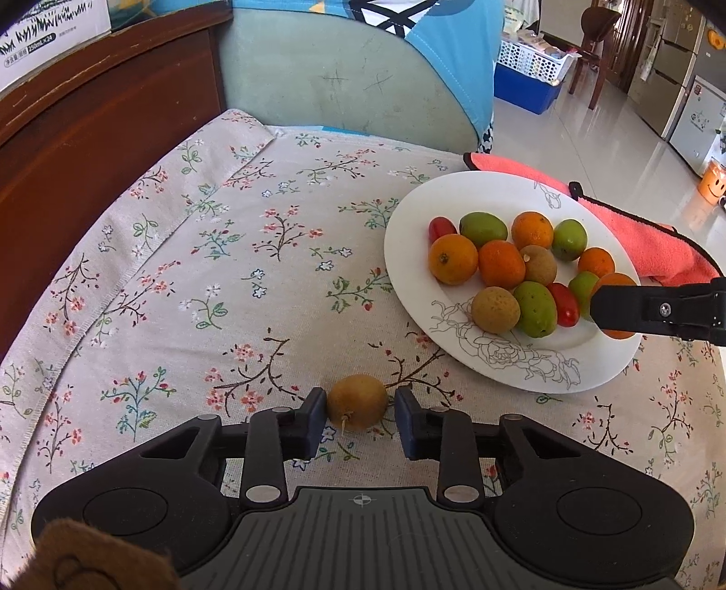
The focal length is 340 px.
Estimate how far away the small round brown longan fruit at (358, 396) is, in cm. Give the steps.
True span ≈ 2.8 cm
Endpoints: (358, 374), (358, 432)
Span in the image = 432 - 374 = 58 px
Depth = focal length · true span / span in the image = 340 · 2.8 / 58 = 16.4 cm
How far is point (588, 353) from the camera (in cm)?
18.3
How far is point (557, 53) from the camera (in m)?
1.043
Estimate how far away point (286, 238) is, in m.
0.246
